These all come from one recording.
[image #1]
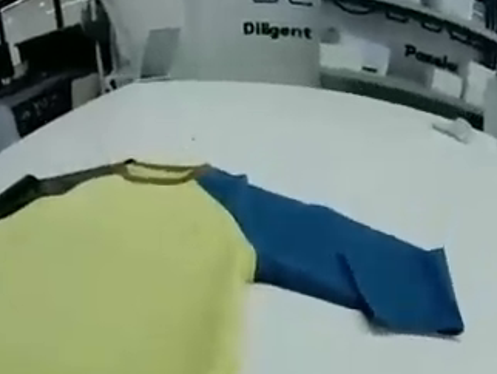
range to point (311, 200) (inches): 15.6
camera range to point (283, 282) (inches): 10.6
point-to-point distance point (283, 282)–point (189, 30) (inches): 106.1
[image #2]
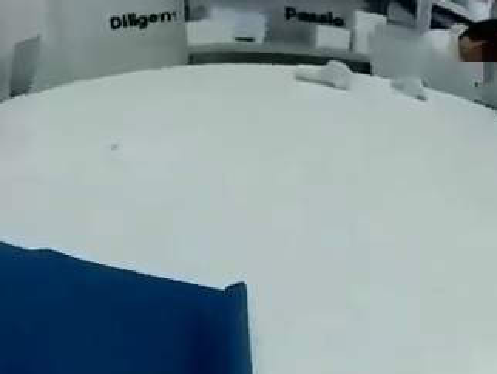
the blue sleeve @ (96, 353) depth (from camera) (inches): 5.3
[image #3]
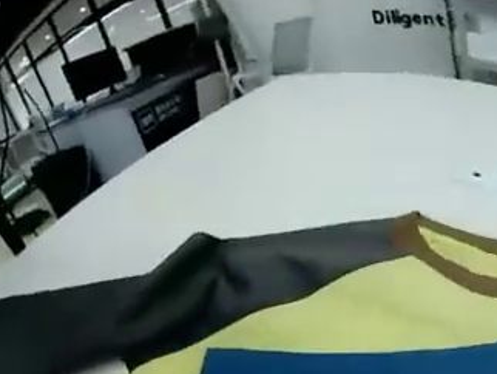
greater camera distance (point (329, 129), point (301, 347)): point (329, 129)
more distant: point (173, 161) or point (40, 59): point (40, 59)
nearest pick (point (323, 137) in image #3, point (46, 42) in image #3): point (323, 137) in image #3
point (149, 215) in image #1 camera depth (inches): 13.7
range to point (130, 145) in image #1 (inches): 21.7
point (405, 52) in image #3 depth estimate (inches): 80.9
